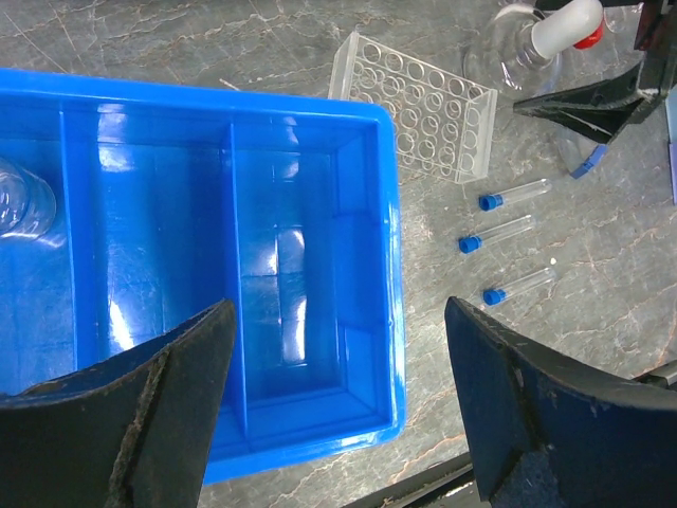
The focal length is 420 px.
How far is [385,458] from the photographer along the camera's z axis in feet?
1.11

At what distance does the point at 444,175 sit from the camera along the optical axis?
0.36m

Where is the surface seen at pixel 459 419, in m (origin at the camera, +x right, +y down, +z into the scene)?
(0.102, 0.146, 0.367)

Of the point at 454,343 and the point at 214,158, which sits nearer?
the point at 454,343

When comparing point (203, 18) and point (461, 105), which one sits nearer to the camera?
point (203, 18)

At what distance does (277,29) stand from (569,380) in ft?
1.03

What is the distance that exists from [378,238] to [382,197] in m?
0.03

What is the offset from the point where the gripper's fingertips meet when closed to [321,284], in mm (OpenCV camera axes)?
(-16, 3, 165)

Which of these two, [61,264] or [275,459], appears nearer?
[275,459]

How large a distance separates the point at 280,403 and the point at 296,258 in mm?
102

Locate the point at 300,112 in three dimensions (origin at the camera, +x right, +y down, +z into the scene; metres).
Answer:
(-0.023, -0.077, 0.222)

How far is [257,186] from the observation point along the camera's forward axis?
0.971 ft

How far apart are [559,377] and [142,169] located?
0.27 m

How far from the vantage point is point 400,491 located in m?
0.35

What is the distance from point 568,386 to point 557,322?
15.28 inches

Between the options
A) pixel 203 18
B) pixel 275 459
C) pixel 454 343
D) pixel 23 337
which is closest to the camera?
pixel 454 343

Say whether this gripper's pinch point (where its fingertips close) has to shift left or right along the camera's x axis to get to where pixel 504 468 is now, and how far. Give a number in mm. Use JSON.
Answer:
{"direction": "right", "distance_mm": 38}

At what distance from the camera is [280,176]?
30.2 cm

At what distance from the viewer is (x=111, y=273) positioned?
260mm

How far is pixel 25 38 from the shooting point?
0.25 meters

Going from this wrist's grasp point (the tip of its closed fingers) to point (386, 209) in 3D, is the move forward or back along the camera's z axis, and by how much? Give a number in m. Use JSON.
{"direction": "forward", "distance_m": 0.096}

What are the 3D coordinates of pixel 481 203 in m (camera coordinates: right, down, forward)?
(0.124, -0.047, 0.373)

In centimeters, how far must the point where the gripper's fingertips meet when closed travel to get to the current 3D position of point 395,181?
12.1

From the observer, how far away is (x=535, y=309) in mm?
401

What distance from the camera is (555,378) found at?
0.08 meters

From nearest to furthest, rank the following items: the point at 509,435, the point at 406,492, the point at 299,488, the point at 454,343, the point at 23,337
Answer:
the point at 509,435
the point at 454,343
the point at 23,337
the point at 299,488
the point at 406,492

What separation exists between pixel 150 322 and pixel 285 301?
90 millimetres
